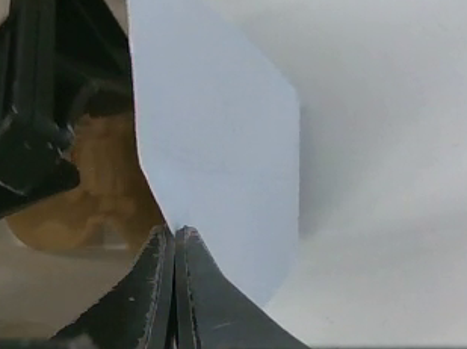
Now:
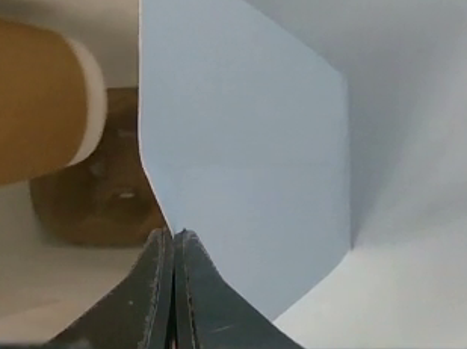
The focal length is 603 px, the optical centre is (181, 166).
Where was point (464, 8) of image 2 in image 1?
[347, 169]
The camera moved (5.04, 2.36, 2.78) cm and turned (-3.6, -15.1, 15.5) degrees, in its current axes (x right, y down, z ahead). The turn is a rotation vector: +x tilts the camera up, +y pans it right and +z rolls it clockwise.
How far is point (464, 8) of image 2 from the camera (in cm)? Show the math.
In image 1: (347, 169)
Lens distortion: small
With the camera's turn undone = (347, 169) rotated by (3.6, 15.1, -15.5) degrees = (524, 56)
Parallax in x = 524 - 464 = 60 px
Pixels from centre = 524 - 181 = 343 px
Depth = (focal length * move right - pixels from centre * move ahead) / parallax = (603 * 5.04 - 343 * 2.78) / 60 = (3039.12 - 953.54) / 60 = 2085.58 / 60 = 34.8 cm
